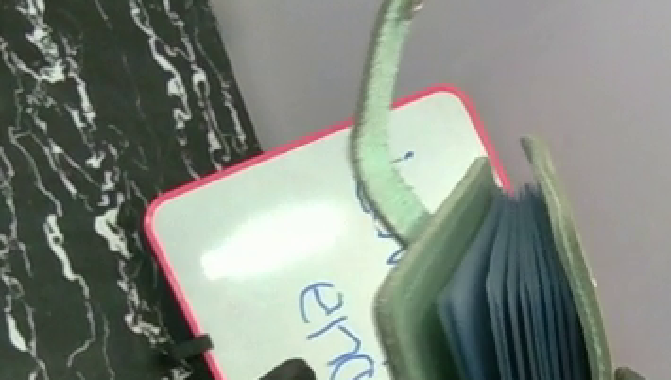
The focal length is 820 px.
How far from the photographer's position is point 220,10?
0.984 meters

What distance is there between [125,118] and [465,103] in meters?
0.300

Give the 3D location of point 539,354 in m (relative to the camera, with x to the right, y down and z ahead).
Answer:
(0.029, 0.023, 0.111)

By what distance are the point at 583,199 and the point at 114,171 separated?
0.417 m

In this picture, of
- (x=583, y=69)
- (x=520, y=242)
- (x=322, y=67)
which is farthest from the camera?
(x=322, y=67)

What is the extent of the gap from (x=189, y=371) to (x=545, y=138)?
38.9 cm

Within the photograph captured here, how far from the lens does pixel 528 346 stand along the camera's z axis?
0.365 feet

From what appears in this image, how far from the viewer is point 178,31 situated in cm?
88.7

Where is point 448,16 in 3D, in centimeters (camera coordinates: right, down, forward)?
(11.7, -17.5, 84.1)

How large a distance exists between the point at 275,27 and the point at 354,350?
430 millimetres

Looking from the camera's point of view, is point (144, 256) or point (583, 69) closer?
point (144, 256)

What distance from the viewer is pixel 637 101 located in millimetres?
728

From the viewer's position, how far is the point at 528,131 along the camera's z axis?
788mm

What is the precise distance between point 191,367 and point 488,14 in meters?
0.438

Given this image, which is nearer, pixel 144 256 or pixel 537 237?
pixel 537 237

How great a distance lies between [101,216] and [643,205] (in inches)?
18.35

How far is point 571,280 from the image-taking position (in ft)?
0.381

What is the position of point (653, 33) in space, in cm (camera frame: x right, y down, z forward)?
(28.8, -14.4, 72.4)

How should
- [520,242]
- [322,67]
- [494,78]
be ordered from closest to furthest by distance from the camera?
[520,242]
[494,78]
[322,67]

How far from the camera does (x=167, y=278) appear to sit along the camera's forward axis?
2.326ft

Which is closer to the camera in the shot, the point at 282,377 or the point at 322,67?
the point at 282,377

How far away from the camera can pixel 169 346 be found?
26.69 inches

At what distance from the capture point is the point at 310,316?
68.6 cm
